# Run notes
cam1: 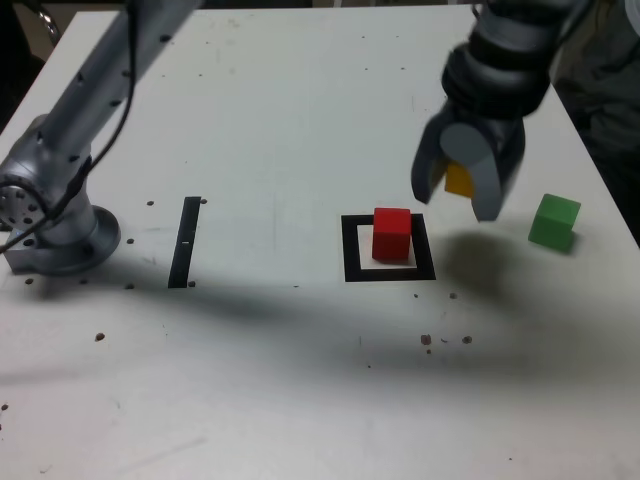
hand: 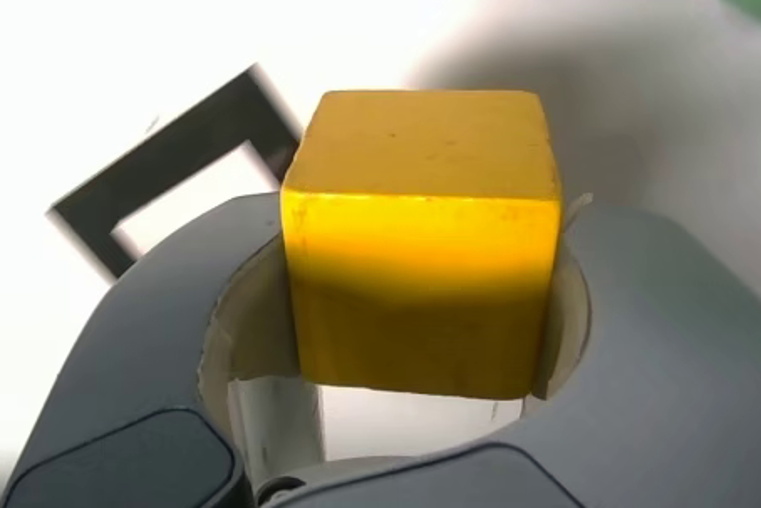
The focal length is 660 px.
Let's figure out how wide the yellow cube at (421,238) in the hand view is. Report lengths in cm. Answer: Roughly 3.9 centimetres.
